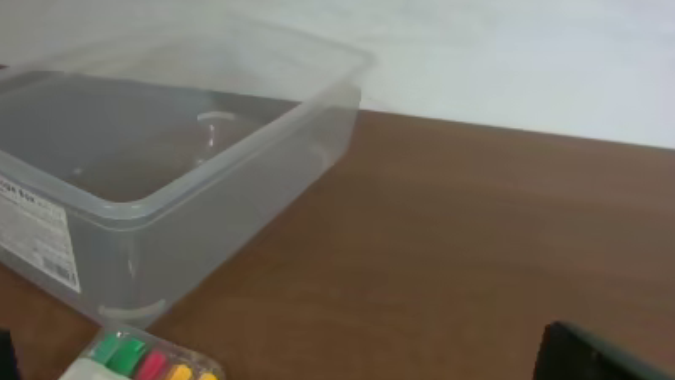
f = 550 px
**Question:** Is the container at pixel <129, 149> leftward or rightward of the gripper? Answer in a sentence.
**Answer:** To grasp the container at pixel <129, 149>, the jaws have to slide left.

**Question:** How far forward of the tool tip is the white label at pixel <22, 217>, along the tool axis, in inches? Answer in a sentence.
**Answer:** In the gripper's forward direction, the gap from the tips to the white label at pixel <22, 217> measures 7.0 in.

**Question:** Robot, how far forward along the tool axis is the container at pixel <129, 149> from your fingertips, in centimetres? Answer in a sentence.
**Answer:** The axial distance from the jaws to the container at pixel <129, 149> is 37.7 cm.

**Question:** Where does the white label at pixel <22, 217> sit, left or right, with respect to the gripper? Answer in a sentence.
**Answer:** The white label at pixel <22, 217> lies to the gripper's left.

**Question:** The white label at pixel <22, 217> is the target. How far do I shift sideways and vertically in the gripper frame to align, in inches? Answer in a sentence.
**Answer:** The in-plane displacement from the gripper axis to the white label at pixel <22, 217> amounts to 5.5 in to the left and 3.3 in down.

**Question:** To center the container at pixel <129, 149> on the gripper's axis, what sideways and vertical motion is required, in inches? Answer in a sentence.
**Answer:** To line the gripper up with the container at pixel <129, 149> in its own frame, it should move 5.4 in to the left and 5.4 in down.

